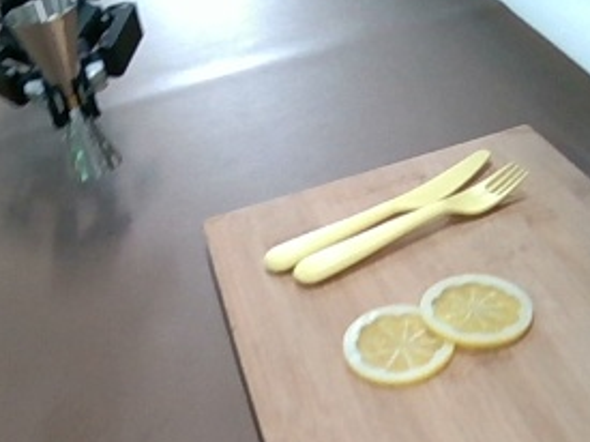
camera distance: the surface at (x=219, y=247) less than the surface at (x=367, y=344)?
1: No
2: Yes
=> 1
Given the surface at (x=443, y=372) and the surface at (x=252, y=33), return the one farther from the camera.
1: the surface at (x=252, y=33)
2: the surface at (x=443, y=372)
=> 1
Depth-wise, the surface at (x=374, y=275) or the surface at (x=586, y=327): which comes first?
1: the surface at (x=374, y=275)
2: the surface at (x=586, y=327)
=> 2
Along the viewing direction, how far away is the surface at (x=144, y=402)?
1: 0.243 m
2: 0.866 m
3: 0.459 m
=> 3
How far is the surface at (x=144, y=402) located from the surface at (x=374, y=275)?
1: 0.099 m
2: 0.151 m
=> 2
